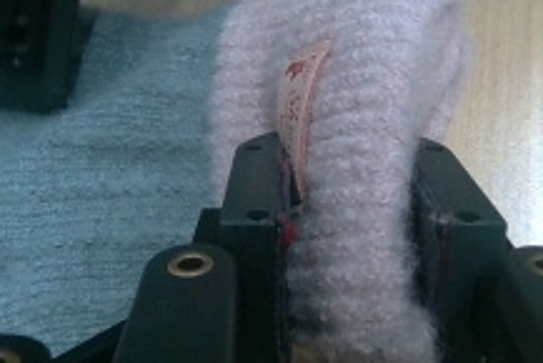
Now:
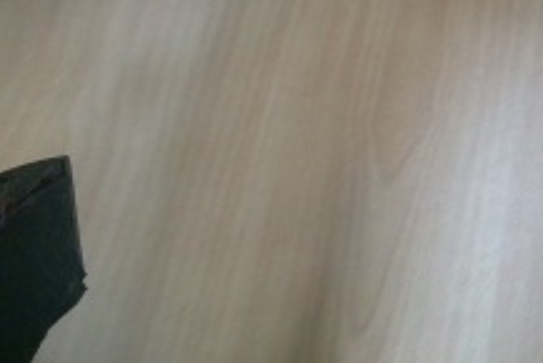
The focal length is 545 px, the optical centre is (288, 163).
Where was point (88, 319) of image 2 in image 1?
out of view
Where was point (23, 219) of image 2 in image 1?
on the gripper
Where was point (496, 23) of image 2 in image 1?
hidden
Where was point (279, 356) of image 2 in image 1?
out of view
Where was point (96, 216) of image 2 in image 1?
out of view
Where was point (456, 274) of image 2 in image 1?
out of view
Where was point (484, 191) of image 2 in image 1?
out of view
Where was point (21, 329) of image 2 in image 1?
on the gripper
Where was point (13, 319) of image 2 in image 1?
on the gripper
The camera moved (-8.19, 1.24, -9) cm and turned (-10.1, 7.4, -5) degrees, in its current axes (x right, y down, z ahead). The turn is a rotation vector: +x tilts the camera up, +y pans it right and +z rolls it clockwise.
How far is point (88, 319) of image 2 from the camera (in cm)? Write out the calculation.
Match in image 1: out of view, so can't triangulate
Estimated depth ≈ 19.6 cm
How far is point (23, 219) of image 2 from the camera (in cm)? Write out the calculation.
Match in image 1: it moves with the camera, so can't triangulate
Estimated depth ≈ 7.3 cm
